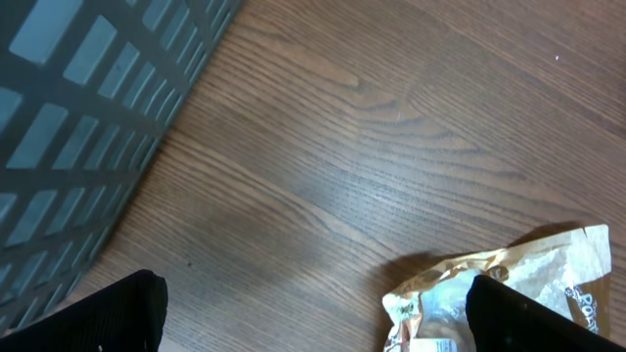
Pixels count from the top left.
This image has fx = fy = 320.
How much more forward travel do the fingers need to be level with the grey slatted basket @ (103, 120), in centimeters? 8.3 cm more.
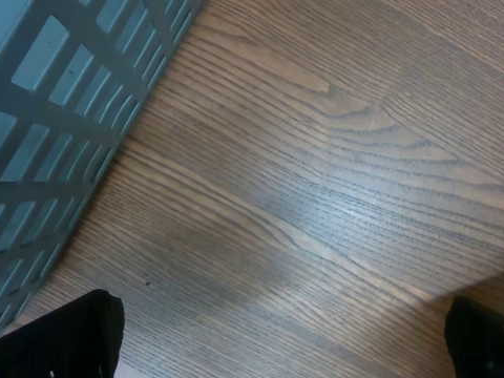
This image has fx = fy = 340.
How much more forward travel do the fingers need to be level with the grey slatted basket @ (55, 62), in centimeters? 6.7 cm more.
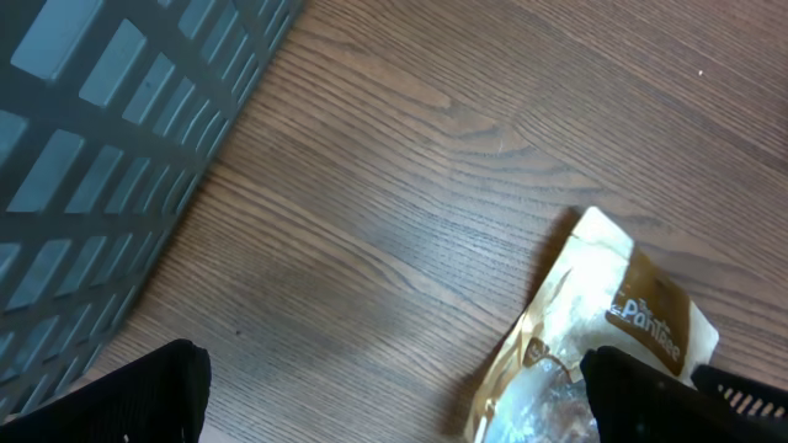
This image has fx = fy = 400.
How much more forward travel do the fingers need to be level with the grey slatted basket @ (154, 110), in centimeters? 9.3 cm more.
